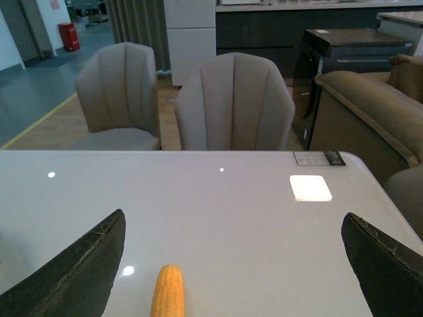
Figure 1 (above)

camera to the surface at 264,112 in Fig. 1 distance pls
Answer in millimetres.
1060 millimetres.
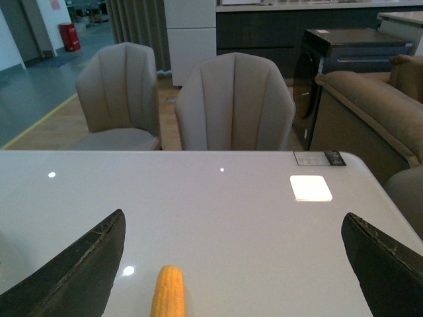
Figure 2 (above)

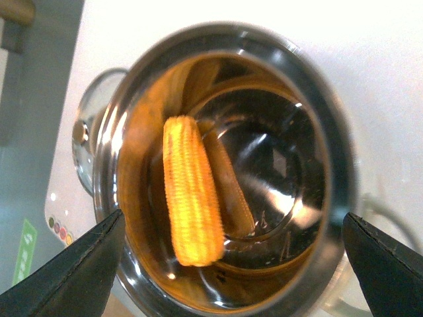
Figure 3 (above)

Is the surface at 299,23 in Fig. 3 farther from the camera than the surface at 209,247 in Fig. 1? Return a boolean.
False
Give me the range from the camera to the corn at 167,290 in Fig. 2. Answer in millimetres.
372 millimetres.
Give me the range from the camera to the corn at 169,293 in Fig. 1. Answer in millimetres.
368 millimetres.
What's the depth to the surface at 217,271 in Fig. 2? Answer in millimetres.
456 millimetres.
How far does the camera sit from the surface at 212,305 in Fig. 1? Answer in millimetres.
400 millimetres.
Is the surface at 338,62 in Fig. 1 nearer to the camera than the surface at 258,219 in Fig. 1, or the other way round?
The surface at 258,219 in Fig. 1.
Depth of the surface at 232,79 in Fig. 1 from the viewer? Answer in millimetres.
1051 millimetres.
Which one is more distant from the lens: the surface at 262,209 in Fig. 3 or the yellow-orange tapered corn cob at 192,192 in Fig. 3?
The surface at 262,209 in Fig. 3.
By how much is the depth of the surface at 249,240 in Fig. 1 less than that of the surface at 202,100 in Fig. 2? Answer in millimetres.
531 millimetres.
